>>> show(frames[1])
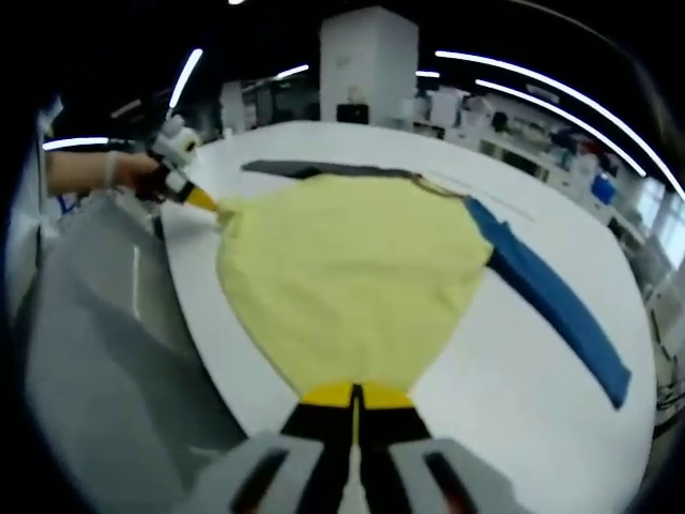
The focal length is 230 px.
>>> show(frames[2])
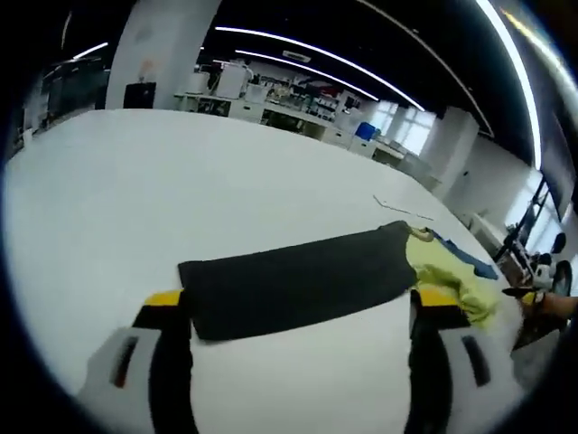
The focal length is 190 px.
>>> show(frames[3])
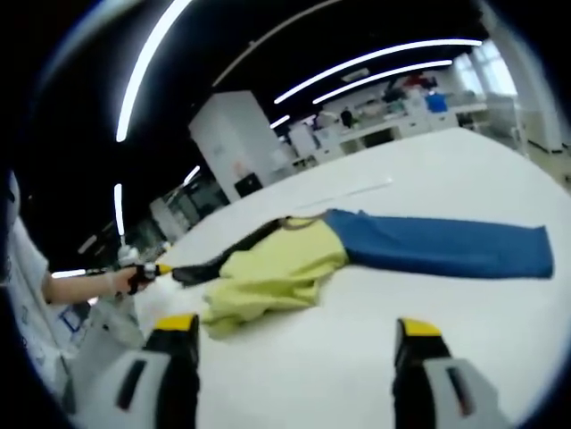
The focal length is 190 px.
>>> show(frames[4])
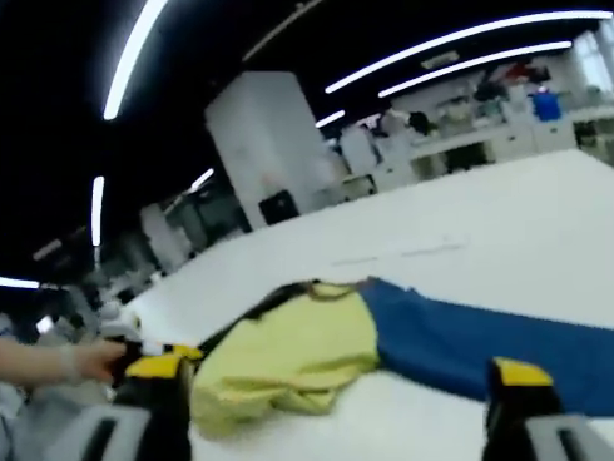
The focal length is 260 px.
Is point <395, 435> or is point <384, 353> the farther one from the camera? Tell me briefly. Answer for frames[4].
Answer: Point <384, 353> is deeper.
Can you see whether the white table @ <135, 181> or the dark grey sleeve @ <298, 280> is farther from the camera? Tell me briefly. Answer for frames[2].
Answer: I think the white table.
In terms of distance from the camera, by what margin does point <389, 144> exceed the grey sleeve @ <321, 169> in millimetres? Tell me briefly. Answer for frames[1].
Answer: Point <389, 144> sits 271 millimetres further back.
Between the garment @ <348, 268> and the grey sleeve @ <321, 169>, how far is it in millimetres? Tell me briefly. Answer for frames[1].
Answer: Best guess: 332 millimetres.
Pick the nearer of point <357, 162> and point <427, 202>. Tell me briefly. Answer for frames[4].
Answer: Should be point <427, 202>.
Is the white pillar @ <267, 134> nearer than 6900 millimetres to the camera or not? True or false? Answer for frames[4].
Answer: True
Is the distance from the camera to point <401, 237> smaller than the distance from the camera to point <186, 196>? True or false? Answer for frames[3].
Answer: True
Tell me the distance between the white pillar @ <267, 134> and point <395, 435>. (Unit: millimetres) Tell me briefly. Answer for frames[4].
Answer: I get 3047 millimetres.
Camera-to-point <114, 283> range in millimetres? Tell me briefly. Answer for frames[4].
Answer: It's about 4357 millimetres away.
